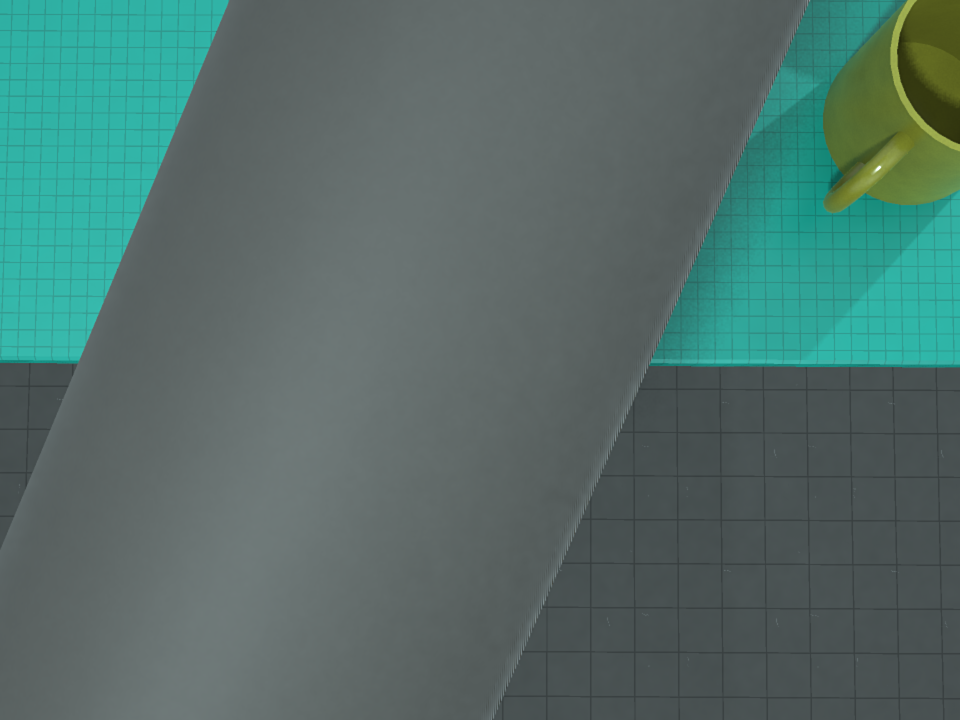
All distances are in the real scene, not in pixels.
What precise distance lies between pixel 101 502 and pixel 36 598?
0.02m

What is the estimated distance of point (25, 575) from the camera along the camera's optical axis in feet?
0.55

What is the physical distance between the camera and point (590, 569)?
1539 mm

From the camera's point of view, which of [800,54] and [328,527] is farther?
[800,54]

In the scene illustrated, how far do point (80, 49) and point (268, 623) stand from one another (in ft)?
1.83

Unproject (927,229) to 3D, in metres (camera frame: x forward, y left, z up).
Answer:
(0.631, -0.237, 0.069)

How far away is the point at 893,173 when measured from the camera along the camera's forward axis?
0.59 metres

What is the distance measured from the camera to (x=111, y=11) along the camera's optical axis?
25.22 inches

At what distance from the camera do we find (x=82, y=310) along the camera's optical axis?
0.63m

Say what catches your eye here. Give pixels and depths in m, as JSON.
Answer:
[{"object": "mug", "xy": [888, 117], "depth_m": 0.549}]

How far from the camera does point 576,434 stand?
0.554ft

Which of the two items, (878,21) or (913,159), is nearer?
(913,159)

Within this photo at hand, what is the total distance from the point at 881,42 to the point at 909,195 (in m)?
0.10

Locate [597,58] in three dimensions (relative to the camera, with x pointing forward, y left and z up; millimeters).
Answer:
(152, -15, 39)

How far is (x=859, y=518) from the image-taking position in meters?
1.54

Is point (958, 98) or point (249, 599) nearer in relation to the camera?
point (249, 599)

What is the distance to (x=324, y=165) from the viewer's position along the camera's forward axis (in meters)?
0.15

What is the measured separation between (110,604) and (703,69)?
106 millimetres
